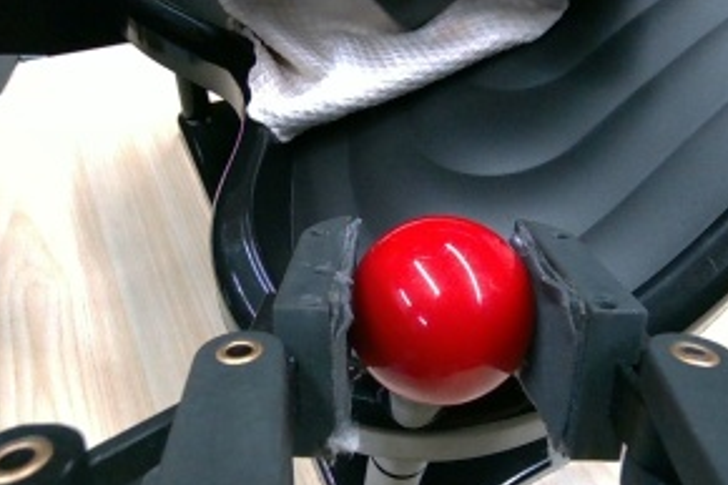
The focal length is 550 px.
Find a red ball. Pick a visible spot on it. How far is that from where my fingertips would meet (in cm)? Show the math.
Where the fingertips would meet: at (428, 265), depth ≈ 11.2 cm
Red ball: at (443, 295), depth ≈ 8.6 cm
Forward = object depth − fingertip depth = 8.6 − 11.2 = -2.6 cm
Right of the fingertips ≈ 0.0 cm
Down from the fingertips ≈ 0.3 cm
Distance = √(forward² + right² + down²) = √((-2.6)² + 0.0² + 0.3²) = 2.6 cm
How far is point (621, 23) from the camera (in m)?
0.167
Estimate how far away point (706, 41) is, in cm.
15.3
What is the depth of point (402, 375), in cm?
8.7
